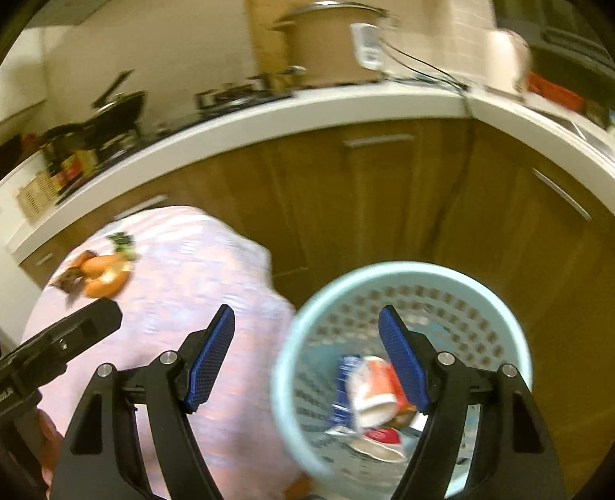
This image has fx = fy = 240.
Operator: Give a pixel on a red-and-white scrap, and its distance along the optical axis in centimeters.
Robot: (x=384, y=440), 25.3 cm
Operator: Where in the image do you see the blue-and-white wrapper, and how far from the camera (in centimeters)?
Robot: (x=344, y=391), 30.5 cm
